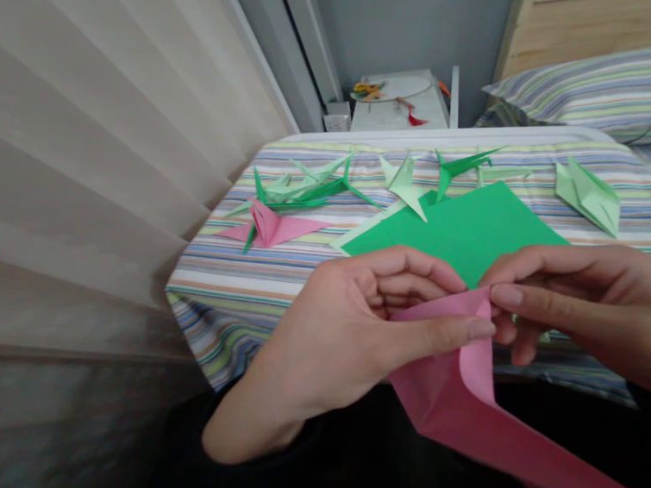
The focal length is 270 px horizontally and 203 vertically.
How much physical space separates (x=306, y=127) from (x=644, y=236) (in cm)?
72.2

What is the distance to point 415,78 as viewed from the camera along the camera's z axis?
0.740 metres

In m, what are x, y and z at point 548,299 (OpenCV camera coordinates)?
(0.103, 0.034, 0.115)

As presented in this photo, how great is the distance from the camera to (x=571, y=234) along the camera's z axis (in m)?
0.223

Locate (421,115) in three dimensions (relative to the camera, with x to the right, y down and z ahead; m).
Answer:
(0.236, -0.424, 0.609)

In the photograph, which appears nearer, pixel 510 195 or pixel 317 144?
pixel 510 195

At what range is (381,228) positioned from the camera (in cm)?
28.0

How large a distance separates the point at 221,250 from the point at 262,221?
0.214ft

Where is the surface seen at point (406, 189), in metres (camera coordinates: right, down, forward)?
(0.090, -0.081, 0.287)

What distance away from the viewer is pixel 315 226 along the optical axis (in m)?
0.303

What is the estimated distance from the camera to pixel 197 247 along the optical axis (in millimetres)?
331

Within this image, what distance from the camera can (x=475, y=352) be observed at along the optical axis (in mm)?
133

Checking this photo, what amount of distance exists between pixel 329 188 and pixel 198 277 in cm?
18.2

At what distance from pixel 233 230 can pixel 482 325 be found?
282mm

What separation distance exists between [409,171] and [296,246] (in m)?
0.160

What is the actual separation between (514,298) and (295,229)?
23.0 cm

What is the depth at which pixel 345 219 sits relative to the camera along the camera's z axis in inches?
11.70

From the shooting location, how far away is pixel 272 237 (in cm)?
30.7

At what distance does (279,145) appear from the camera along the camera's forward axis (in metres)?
0.425

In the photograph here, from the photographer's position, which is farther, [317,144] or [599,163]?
[317,144]
